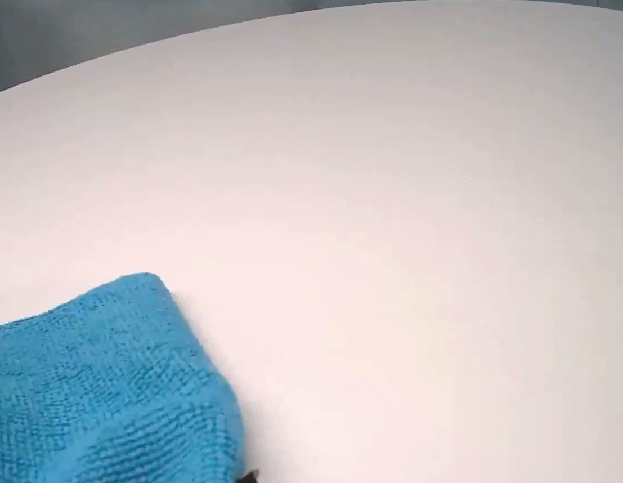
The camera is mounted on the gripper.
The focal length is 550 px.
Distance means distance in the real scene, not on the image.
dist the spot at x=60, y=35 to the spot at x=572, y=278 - 101.8 centimetres
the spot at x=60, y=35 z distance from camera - 96.8 centimetres
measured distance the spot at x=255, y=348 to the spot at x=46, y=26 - 100.3 centimetres
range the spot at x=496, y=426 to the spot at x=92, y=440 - 10.3 centimetres
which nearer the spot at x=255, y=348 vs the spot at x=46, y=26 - The spot at x=255, y=348
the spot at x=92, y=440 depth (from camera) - 12.7 centimetres
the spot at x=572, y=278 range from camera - 19.3 centimetres
